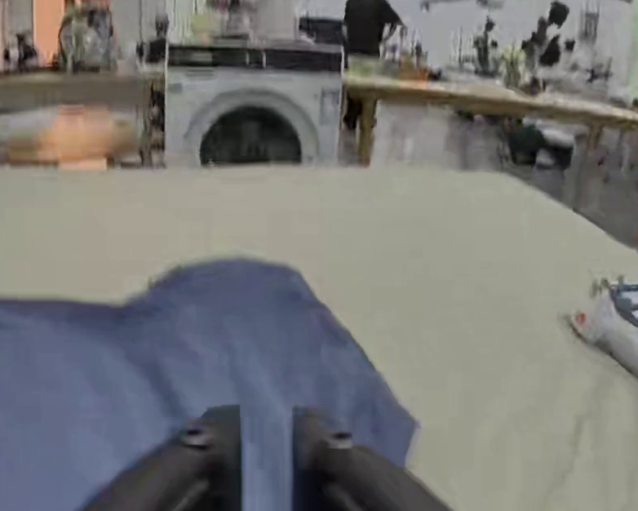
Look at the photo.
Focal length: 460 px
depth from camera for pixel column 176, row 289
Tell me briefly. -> Close to 462 millimeters.
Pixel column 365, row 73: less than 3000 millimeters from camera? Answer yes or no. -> Yes
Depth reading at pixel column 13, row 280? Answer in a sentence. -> It's 496 millimeters away.
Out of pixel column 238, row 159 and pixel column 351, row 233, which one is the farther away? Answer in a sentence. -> Pixel column 238, row 159 is farther.
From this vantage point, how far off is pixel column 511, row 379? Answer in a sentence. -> It's about 432 millimeters away.
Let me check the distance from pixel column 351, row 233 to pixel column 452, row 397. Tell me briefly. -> About 375 millimeters apart.
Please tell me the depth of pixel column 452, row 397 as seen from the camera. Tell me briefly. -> Depth: 407 millimeters.
